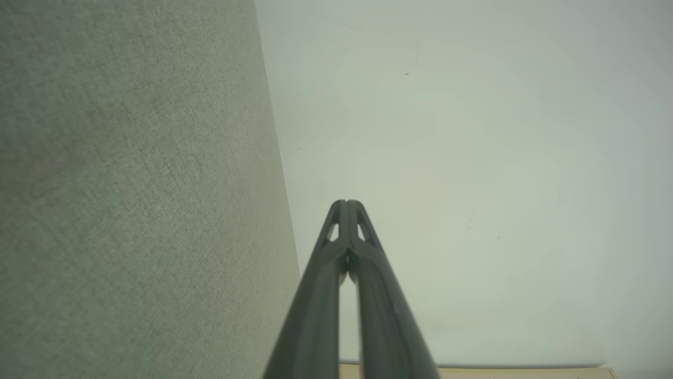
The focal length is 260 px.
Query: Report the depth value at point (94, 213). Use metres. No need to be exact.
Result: Depth: 0.13 m.
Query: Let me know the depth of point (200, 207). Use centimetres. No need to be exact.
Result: 21 cm from the camera.
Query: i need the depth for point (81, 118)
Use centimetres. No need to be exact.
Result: Looks like 12 cm.
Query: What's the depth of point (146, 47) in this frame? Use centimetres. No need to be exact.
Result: Roughly 16 cm from the viewpoint.
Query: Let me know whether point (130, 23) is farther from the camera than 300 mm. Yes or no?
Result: no
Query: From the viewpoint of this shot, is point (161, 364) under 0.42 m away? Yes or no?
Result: yes
